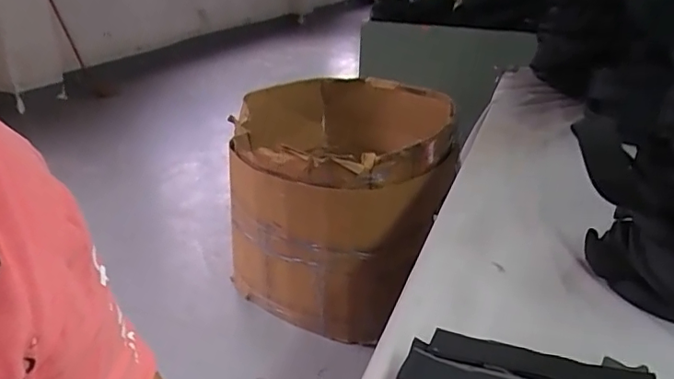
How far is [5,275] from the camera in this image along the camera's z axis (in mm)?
190

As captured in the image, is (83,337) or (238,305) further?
(238,305)

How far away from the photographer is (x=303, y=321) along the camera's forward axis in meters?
1.748

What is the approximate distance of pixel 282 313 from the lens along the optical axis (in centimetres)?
176.1

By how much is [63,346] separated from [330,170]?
122.4 cm

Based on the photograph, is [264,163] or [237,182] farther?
[237,182]

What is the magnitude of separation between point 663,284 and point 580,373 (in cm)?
21.5

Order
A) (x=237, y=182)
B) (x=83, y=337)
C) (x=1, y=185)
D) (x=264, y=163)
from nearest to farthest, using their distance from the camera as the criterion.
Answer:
(x=1, y=185) → (x=83, y=337) → (x=264, y=163) → (x=237, y=182)

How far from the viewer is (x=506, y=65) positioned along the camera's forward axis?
1.823 meters

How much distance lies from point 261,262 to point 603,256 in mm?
1183

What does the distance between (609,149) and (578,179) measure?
1.143 feet

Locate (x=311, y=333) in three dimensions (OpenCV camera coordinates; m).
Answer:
(-0.082, 0.467, 1.714)

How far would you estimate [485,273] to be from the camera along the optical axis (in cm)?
70.0

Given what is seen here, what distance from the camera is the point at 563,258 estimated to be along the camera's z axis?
2.241ft

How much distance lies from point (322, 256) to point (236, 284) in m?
0.504

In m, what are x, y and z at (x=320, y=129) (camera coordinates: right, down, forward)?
(-0.070, -0.263, 2.304)

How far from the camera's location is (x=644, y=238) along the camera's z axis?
594mm

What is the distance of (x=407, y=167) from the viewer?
4.880ft

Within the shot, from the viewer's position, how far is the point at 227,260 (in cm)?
211.2

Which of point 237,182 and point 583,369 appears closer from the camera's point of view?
point 583,369

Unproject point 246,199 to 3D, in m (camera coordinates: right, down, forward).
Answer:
(-0.288, 0.031, 1.678)

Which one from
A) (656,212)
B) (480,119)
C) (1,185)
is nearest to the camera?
(1,185)

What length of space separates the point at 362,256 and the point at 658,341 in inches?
39.21
